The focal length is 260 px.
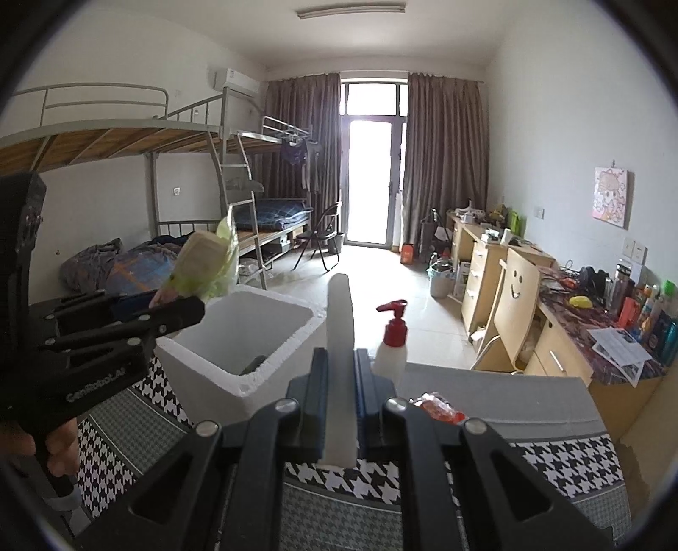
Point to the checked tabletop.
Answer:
[564,462]

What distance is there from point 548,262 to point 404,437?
1.946 meters

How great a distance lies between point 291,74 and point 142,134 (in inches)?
121.01

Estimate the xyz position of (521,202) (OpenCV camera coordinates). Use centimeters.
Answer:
(174.1, -83.1, 194.9)

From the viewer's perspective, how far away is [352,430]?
0.341 feet

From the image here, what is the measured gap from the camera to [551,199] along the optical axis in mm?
1376

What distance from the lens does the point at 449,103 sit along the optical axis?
2675 millimetres

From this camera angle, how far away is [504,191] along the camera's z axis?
7.764 ft

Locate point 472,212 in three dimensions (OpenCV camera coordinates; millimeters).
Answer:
(1446, -829, 2476)

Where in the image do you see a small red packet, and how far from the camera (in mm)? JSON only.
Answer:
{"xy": [437, 408], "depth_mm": 340}

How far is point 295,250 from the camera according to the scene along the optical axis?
357.8cm

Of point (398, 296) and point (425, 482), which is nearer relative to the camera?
point (425, 482)

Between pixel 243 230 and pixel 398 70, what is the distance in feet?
10.199

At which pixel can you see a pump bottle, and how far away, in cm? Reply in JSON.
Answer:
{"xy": [392, 346], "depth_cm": 28.8}

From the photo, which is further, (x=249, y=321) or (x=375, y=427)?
(x=249, y=321)

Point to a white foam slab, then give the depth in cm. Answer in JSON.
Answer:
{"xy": [340, 335], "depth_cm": 12.9}

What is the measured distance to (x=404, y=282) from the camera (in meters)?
2.761

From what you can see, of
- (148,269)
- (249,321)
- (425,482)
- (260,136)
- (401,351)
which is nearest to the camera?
(425,482)

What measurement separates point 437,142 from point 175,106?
10.823 feet

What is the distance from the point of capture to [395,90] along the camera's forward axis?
2930mm

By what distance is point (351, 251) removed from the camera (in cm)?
368.6
